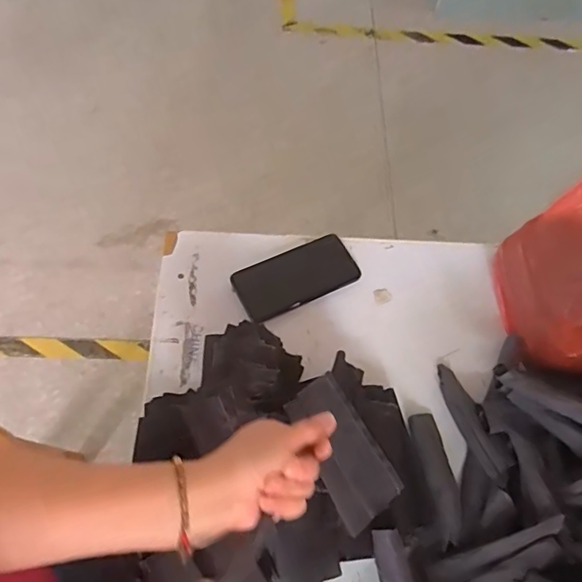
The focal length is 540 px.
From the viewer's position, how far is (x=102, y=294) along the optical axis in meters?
1.564

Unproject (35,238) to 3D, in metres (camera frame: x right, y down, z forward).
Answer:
(-0.779, -0.158, 1.637)

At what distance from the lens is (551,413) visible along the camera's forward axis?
2.003 ft

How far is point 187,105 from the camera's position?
1.930 meters

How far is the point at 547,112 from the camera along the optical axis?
2228 mm

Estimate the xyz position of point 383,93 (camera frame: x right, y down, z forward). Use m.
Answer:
(0.349, -0.752, 2.084)

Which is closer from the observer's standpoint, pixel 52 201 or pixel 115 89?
pixel 52 201

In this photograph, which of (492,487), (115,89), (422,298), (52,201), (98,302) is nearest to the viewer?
(492,487)

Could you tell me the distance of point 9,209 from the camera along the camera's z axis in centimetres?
169.1

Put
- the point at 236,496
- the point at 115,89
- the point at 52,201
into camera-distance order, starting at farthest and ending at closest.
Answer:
the point at 115,89 > the point at 52,201 > the point at 236,496

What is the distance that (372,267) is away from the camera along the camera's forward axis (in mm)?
752

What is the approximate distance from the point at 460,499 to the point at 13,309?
1344mm

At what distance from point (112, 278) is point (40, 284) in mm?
203

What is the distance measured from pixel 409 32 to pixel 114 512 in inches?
90.11

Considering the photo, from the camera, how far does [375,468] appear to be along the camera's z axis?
0.581 m

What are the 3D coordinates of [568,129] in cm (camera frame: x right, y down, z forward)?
(112.5, -65.1, 222.0)

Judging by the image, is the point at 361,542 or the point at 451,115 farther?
the point at 451,115

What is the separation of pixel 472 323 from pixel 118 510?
0.516m

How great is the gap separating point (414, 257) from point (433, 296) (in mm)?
62

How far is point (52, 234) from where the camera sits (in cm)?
164.8

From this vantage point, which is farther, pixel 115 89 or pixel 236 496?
pixel 115 89

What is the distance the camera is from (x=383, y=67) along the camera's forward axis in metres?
2.114

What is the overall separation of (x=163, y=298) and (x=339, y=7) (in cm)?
194.9
